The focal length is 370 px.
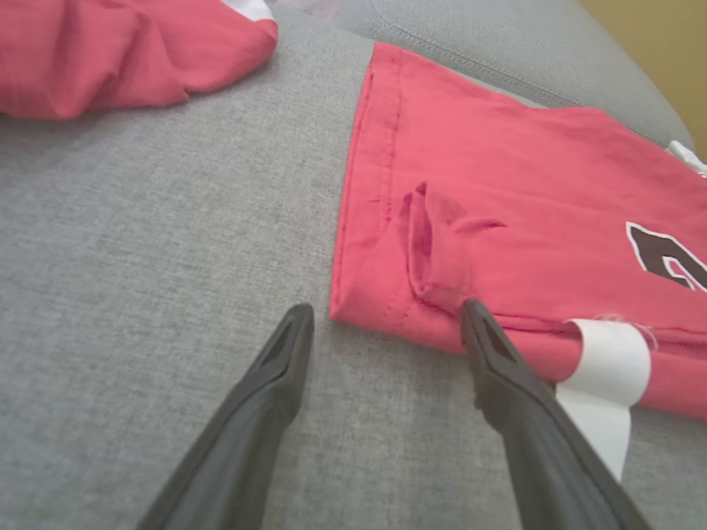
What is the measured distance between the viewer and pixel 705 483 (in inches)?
4.18

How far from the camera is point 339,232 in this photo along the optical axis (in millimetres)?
131

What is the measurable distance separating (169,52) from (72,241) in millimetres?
98

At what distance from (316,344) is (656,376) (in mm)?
103

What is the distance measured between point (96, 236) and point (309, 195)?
6.7 cm

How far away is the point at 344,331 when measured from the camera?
0.11 metres

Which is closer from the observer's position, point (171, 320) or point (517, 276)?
point (171, 320)

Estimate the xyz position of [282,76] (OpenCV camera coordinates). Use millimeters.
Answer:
(-35, -95, 194)

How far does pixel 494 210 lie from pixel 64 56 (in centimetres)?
16.4

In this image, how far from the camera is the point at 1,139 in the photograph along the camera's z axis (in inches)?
4.95

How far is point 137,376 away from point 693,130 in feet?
2.74

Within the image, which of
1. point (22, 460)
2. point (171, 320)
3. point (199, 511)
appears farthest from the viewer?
point (171, 320)

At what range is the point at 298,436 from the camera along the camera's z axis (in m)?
0.09

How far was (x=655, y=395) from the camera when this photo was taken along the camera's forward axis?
4.12 inches

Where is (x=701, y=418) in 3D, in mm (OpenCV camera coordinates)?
(118, 52, 112)

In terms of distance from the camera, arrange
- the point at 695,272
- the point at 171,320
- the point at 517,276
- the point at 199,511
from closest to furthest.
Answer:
the point at 199,511 < the point at 171,320 < the point at 517,276 < the point at 695,272

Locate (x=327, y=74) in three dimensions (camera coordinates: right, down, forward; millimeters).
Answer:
(-14, -104, 210)

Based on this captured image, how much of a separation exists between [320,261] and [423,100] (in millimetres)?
133

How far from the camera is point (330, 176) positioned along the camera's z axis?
15.1 cm

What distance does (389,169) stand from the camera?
16.0 centimetres

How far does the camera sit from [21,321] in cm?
9.4

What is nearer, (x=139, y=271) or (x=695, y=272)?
(x=139, y=271)
